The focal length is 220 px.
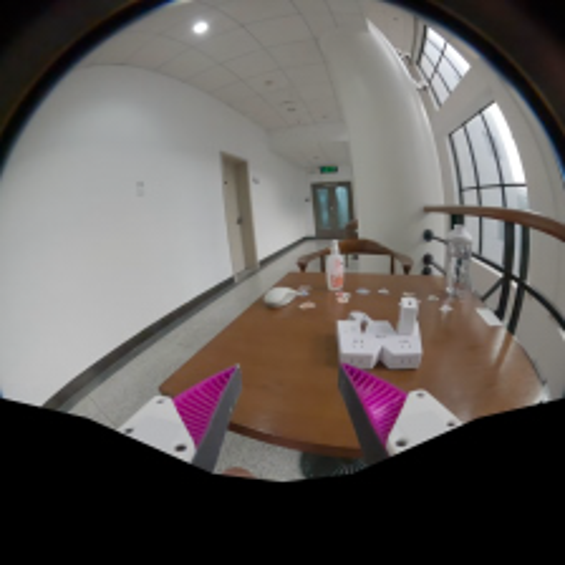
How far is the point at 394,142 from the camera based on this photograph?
1.298 m

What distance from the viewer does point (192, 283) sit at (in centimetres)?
254.2

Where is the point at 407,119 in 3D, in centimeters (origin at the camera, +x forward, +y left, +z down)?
(118.6, -101.6, -132.3)

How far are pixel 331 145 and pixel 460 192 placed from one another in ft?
13.052

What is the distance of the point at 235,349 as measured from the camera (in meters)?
0.407

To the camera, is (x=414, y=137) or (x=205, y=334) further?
(x=205, y=334)

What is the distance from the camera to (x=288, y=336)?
439 millimetres

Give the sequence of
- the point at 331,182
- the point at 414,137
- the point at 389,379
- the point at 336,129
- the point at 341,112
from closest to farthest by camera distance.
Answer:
the point at 389,379
the point at 414,137
the point at 341,112
the point at 336,129
the point at 331,182

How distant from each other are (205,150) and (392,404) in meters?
3.380

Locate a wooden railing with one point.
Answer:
(505, 253)

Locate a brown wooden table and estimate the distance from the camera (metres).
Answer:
(266, 354), 0.385 metres

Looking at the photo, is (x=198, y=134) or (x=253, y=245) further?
(x=253, y=245)

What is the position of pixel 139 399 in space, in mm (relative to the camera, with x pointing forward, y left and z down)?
(1046, 933, 770)

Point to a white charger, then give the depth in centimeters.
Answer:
(407,319), 32.8 centimeters

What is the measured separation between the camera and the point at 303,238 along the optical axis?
283.40 inches

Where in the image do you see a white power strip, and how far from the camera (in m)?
(374,339), 0.338 m

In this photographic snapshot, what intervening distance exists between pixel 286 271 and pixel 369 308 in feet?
11.238

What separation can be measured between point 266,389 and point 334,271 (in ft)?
1.404

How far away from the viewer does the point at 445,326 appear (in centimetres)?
38.0

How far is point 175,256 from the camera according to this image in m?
2.255

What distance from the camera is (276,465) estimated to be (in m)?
0.709

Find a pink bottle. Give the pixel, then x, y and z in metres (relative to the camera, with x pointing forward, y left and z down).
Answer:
(334, 268), at (0.636, -0.150, -0.039)

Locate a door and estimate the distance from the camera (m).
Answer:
(235, 213), 3.790 m
